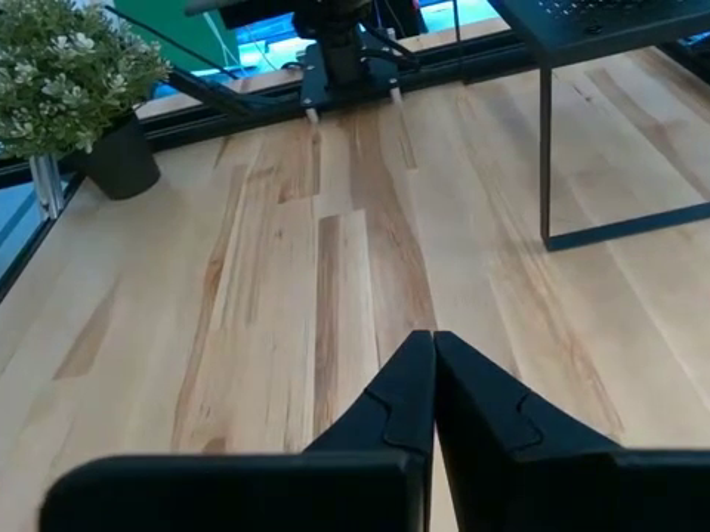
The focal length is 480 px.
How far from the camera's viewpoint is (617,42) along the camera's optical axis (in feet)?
0.81

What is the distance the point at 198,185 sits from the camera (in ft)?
1.82

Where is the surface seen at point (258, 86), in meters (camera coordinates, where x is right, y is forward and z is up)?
(-0.138, 0.702, 0.258)

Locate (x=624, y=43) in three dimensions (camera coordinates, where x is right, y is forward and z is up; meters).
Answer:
(0.146, 0.248, 0.121)

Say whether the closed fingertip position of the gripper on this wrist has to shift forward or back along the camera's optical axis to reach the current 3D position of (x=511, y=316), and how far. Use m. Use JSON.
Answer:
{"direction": "forward", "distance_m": 0.208}

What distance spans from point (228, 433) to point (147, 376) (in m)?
0.09

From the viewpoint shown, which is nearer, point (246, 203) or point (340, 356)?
point (340, 356)

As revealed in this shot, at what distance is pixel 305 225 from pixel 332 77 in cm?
24.9

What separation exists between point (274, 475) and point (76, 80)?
51.6 cm

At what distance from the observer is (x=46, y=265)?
20.03 inches

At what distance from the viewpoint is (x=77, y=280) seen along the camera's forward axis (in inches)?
18.73

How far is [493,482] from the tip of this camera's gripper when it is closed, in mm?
47

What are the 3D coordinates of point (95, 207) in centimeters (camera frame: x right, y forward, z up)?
(-29.7, 57.4, 6.7)

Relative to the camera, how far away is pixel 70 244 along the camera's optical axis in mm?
527

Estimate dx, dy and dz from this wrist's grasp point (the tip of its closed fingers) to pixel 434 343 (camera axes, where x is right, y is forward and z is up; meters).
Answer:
(-0.003, -0.012, 0.003)

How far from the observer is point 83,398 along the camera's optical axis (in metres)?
0.36

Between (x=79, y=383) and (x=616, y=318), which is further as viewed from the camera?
(x=79, y=383)

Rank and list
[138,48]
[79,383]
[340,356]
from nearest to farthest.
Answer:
[340,356], [79,383], [138,48]

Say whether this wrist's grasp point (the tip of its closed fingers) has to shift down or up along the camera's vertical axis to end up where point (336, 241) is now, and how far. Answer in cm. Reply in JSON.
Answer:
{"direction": "up", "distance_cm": 4.0}

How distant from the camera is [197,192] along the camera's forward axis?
1.774ft

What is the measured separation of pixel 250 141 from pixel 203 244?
0.19 meters

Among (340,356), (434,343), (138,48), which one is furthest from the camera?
(138,48)

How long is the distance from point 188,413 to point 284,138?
0.36 meters

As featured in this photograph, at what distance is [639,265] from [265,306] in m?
0.28

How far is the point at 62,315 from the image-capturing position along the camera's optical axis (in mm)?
441

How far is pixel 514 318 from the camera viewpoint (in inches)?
12.43

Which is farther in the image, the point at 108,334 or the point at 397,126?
the point at 397,126
